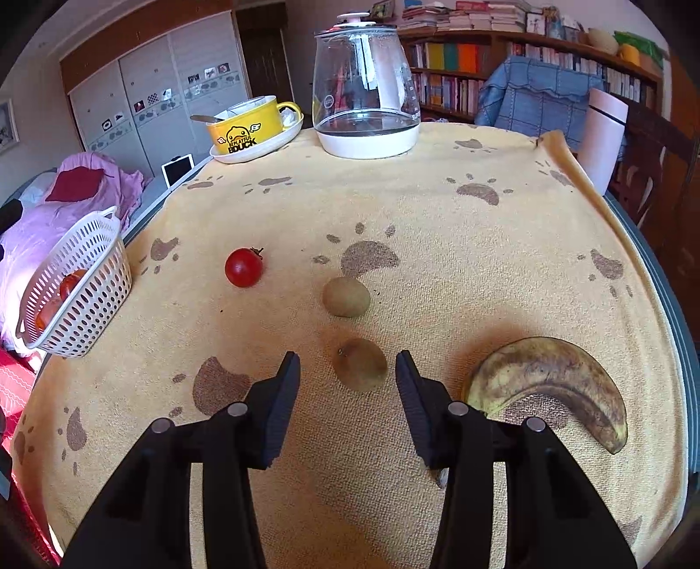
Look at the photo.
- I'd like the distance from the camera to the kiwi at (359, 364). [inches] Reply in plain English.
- I'd say 5 inches.
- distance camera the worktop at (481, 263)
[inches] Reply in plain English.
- 7 inches, roughly.
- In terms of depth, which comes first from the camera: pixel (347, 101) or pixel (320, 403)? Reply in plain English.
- That would be pixel (320, 403).
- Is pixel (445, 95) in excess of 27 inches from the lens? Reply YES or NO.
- YES
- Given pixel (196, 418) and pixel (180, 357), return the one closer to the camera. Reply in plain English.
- Pixel (196, 418) is the nearer one.
